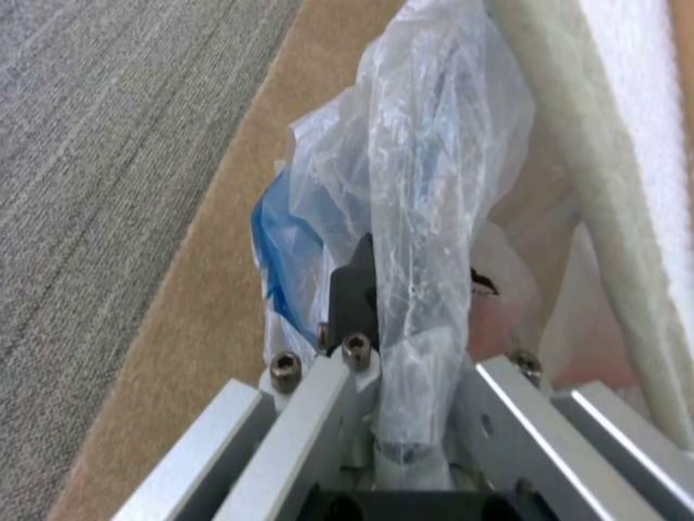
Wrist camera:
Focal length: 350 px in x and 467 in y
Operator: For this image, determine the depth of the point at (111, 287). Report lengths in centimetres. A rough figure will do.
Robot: About 39 centimetres.
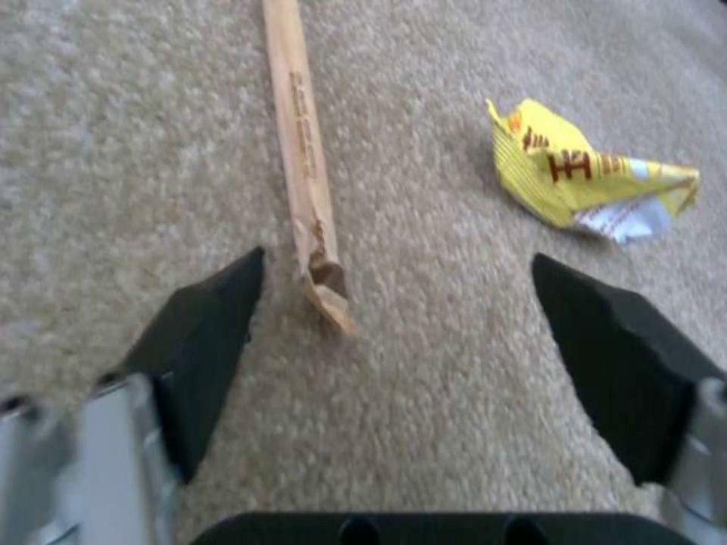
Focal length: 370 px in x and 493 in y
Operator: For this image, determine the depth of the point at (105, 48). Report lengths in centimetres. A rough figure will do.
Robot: About 14 centimetres.
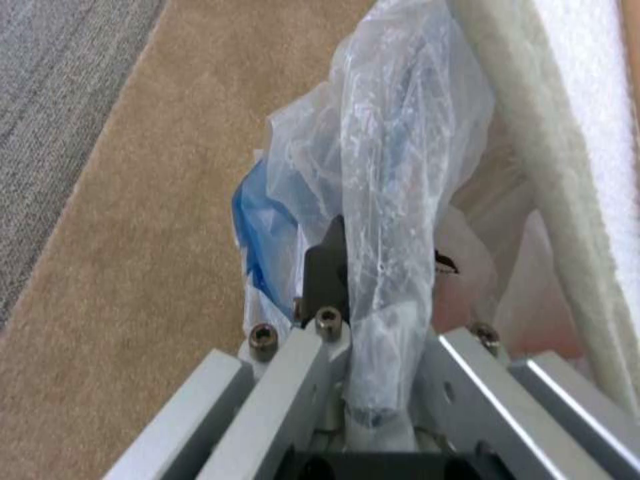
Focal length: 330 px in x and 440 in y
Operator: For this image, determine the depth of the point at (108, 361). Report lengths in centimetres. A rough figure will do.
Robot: About 37 centimetres.
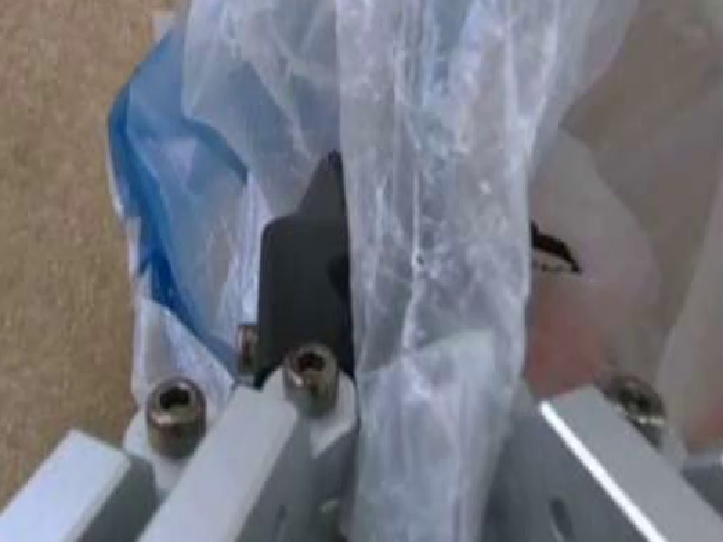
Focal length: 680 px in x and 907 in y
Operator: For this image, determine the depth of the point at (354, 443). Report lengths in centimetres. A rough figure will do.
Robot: About 10 centimetres.
